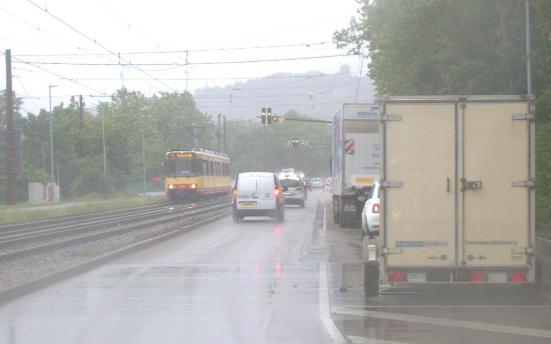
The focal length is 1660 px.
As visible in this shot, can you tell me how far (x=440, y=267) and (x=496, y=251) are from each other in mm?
720

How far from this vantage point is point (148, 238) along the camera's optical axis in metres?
35.5

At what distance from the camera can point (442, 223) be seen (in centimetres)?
2056

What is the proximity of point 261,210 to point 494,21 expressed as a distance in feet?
38.0

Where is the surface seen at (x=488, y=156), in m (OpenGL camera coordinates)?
(2.62, 0.18, -20.46)

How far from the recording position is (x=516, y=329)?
1656 cm

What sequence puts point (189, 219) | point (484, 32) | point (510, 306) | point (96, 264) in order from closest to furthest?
point (510, 306) < point (96, 264) < point (189, 219) < point (484, 32)

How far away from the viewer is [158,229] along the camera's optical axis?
4099 cm

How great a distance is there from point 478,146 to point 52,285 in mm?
6325

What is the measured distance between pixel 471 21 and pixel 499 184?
43287 millimetres

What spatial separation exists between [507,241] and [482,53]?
42.8 meters

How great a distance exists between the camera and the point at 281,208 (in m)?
58.9

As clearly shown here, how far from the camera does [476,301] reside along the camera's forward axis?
66.4ft

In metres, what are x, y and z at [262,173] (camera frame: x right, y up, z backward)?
(-0.47, -0.05, -58.95)

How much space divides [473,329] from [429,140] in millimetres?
2393

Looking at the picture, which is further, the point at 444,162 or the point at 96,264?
the point at 96,264

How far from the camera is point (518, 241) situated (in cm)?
2048

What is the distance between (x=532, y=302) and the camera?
19879 mm

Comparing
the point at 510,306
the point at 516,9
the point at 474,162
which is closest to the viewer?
the point at 510,306

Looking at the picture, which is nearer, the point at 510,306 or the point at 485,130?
the point at 510,306

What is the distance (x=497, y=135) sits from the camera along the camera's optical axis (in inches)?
805

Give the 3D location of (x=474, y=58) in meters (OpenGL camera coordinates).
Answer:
(7.56, 4.28, -63.08)
